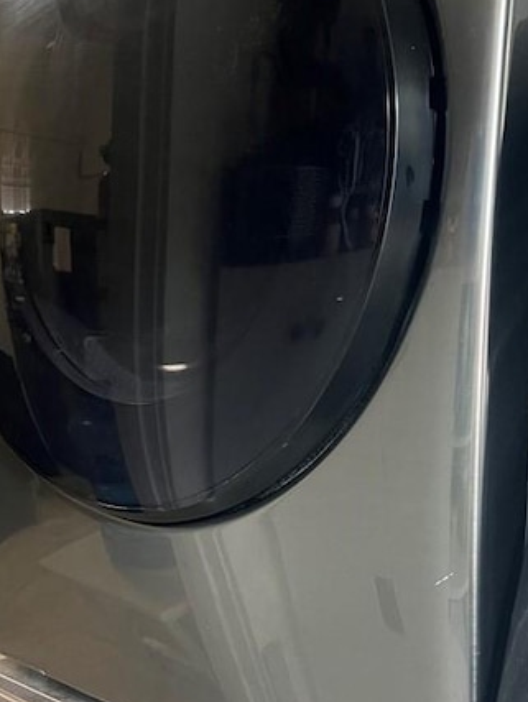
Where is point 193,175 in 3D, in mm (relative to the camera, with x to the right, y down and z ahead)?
(-54, -133, 817)

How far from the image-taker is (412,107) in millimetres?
705

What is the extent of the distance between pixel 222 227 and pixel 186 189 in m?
0.05

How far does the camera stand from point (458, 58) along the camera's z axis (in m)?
0.71

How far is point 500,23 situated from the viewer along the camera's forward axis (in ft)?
2.27

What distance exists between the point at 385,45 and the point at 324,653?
437 mm

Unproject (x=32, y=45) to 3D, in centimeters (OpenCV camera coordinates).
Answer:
(-21, -27, 96)

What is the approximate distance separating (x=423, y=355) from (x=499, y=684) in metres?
0.24

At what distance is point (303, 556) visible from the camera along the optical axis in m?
0.80

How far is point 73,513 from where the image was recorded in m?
1.00

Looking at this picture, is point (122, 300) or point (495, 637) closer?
point (495, 637)

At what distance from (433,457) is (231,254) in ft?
0.71

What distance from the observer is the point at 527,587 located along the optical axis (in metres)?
0.71

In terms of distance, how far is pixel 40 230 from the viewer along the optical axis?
3.10 ft

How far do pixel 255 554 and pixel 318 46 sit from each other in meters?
0.38

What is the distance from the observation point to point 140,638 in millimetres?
936

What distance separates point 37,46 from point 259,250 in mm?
326

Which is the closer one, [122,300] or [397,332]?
[397,332]

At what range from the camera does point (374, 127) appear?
0.71 metres

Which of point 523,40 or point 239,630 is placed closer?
point 523,40

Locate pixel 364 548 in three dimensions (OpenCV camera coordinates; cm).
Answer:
(7, 14, 76)
